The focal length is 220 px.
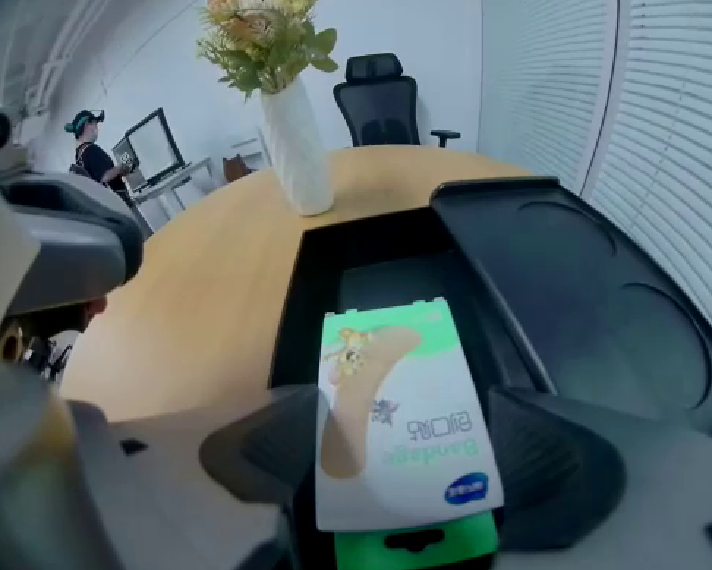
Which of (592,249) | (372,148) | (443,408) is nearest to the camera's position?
(443,408)

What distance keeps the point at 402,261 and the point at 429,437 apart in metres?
0.17

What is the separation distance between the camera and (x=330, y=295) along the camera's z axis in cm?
20.6

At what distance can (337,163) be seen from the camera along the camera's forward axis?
53.2 centimetres

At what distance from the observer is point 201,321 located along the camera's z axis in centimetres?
23.4

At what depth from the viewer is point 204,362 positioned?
0.19 meters

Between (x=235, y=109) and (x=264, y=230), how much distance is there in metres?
2.06

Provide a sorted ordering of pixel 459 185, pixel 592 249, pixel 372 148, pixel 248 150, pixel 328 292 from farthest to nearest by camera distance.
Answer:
pixel 248 150, pixel 372 148, pixel 328 292, pixel 459 185, pixel 592 249

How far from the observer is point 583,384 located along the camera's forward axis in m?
0.06

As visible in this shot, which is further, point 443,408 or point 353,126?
point 353,126

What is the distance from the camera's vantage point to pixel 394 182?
0.38 metres

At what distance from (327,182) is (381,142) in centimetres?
126.4

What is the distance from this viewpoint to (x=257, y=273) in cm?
27.1

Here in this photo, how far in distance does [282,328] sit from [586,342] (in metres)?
0.17

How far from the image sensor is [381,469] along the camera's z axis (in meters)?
0.07

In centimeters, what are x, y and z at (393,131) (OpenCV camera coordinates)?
(21.1, -100.6, 124.6)

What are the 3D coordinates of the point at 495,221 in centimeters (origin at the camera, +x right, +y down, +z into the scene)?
(10.1, -4.6, 13.7)

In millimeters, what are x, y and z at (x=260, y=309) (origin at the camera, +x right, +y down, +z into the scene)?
(-99, 26, 225)

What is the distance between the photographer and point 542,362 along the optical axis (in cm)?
7.1

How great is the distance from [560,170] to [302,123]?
0.66 meters

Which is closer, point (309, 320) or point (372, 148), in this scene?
point (309, 320)

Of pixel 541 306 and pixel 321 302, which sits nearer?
pixel 541 306
